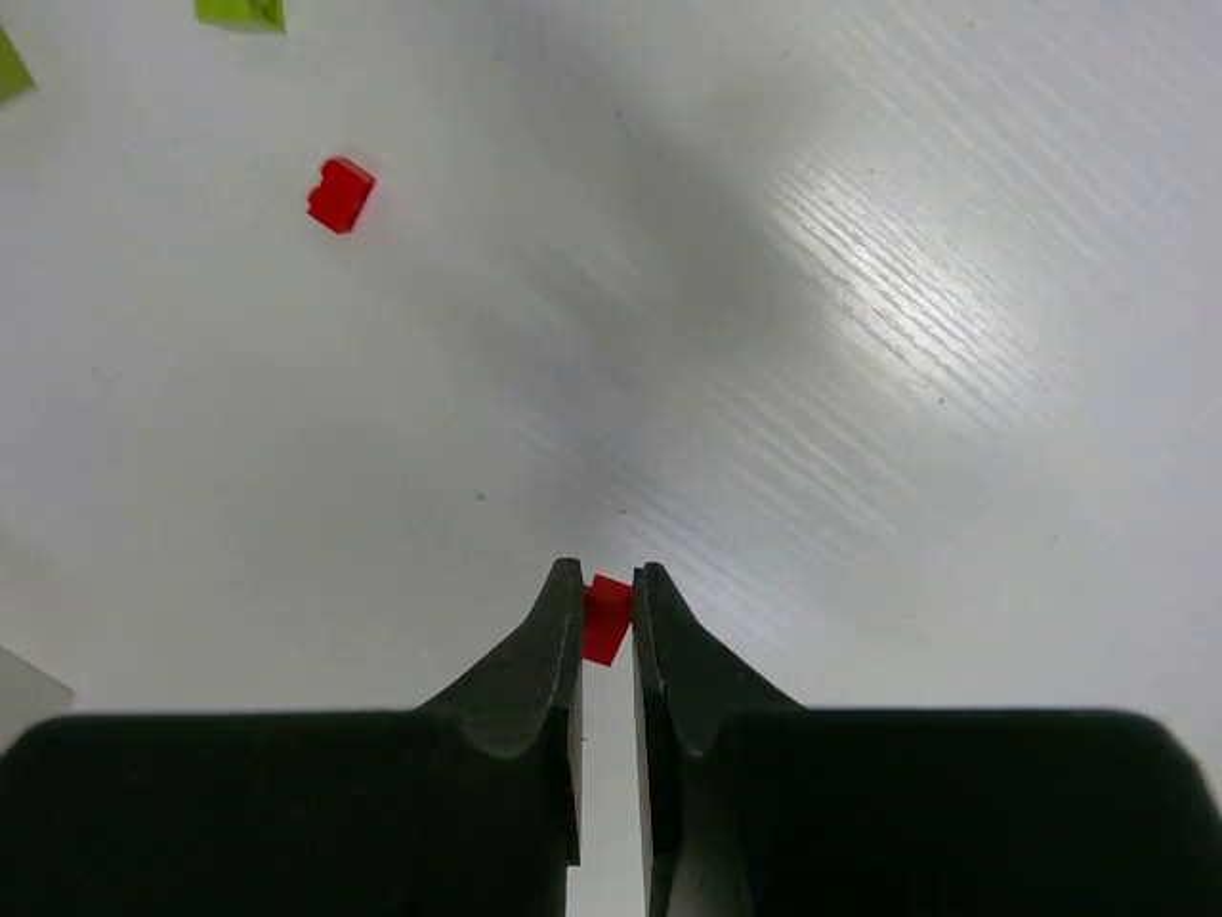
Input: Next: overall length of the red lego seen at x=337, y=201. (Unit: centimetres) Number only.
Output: 1.7
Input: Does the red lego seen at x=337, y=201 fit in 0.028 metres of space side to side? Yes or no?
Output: yes
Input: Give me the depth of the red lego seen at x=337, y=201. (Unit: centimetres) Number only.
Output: 18.7
